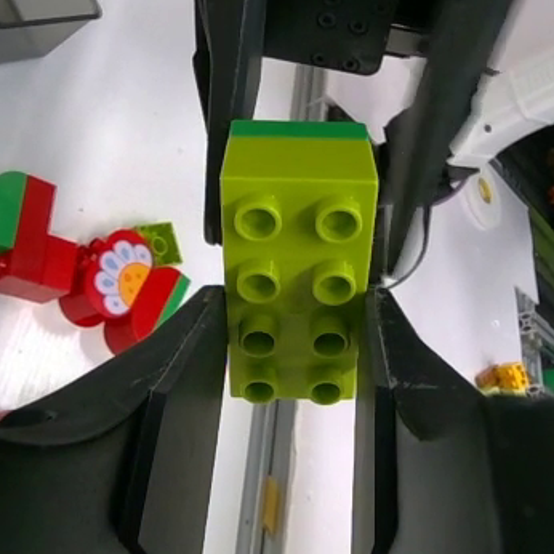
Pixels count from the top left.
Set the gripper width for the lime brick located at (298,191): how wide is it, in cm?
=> 3.1 centimetres.
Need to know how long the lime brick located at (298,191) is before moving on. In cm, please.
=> 6.7 centimetres.
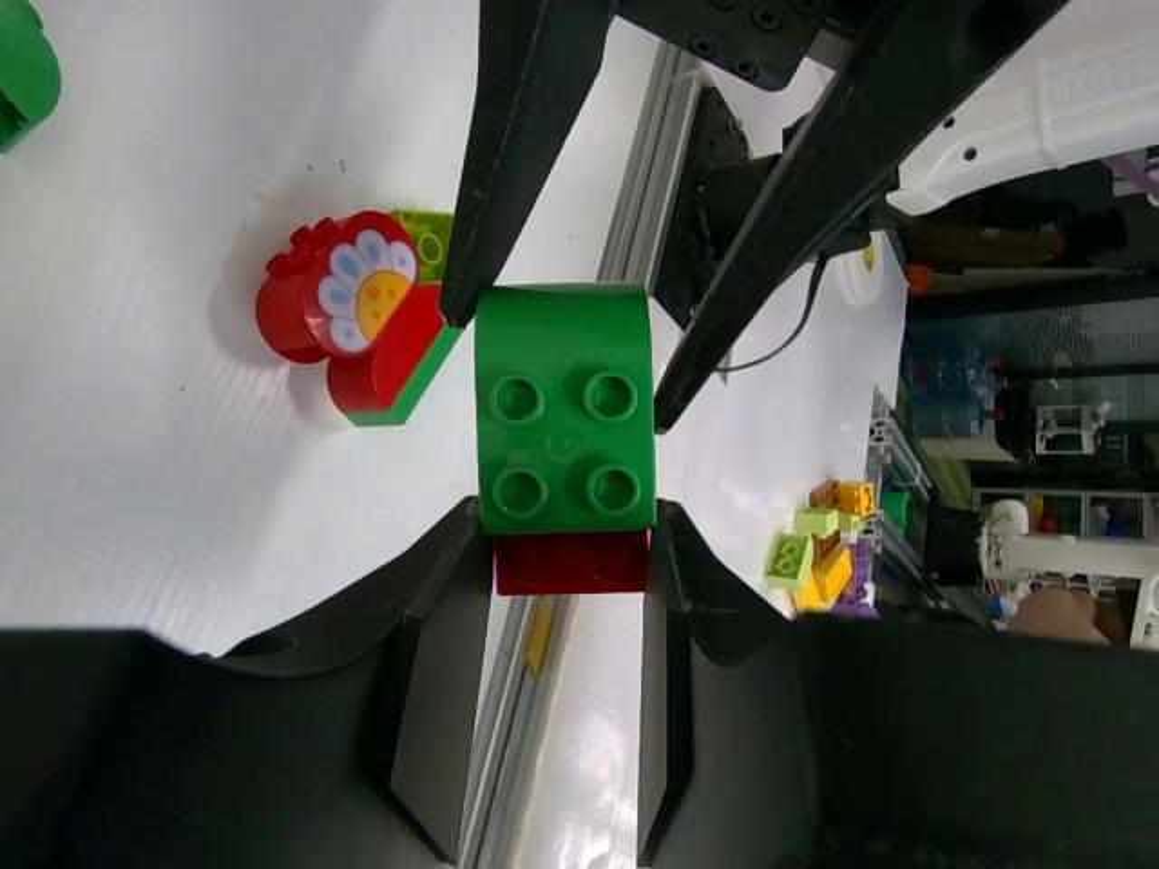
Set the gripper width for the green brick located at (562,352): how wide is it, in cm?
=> 3.1 centimetres.
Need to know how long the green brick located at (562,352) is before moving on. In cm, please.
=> 4.6 centimetres.
